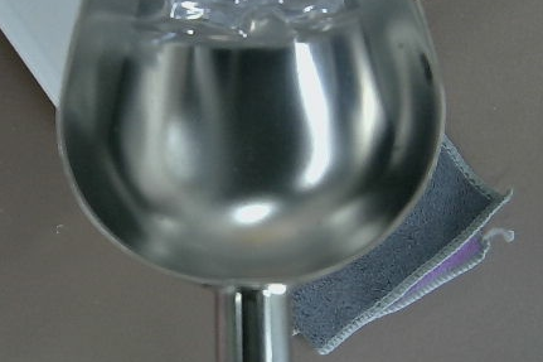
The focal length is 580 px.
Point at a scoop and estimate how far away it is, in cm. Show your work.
Pixel: (250, 136)
Opposite edges: (78, 194), (418, 194)
Apparent size = 418 - 78 = 340 px
Real size ≈ 8.8 cm
Distance = focal length · real size / apparent size = 580 · 8.8 / 340 = 15.0 cm
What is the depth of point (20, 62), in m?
0.31
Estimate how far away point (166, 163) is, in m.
0.14
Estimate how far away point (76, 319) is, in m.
0.33
